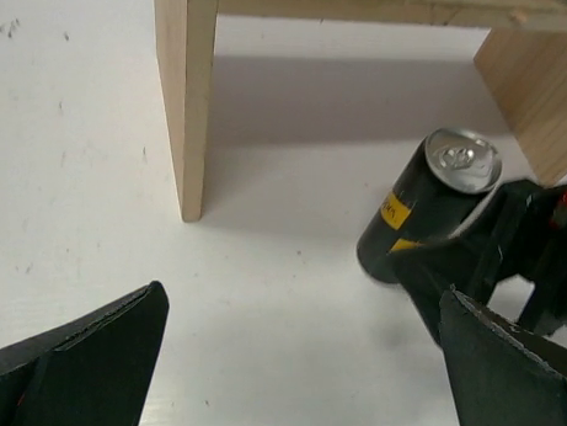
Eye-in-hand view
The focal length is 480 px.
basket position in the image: no basket in view
